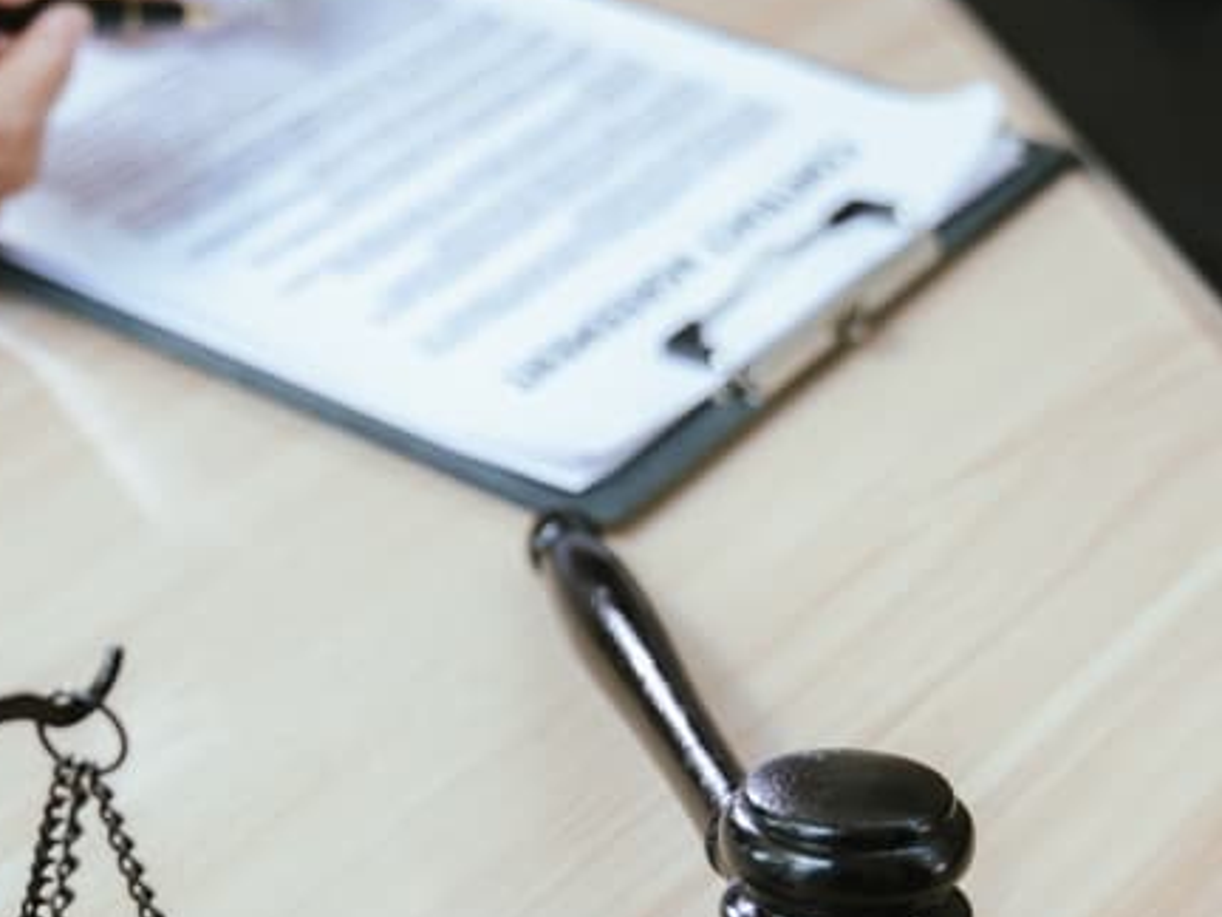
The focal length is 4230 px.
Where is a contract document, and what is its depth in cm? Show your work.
Location: (490, 202)
Endpoints: (24, 193), (999, 176)
Span in the image = sqrt((999 - 24)^2 + (193 - 176)^2) = 975 px
Real span ≈ 26.4 cm
Distance from the camera = focal length * real span / span in the image = 4230 * 26.4 / 975 = 114.5 cm
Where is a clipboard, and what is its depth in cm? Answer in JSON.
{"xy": [643, 462], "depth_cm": 104.5}
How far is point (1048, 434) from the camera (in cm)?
106.2
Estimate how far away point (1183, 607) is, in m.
1.00
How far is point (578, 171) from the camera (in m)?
1.15
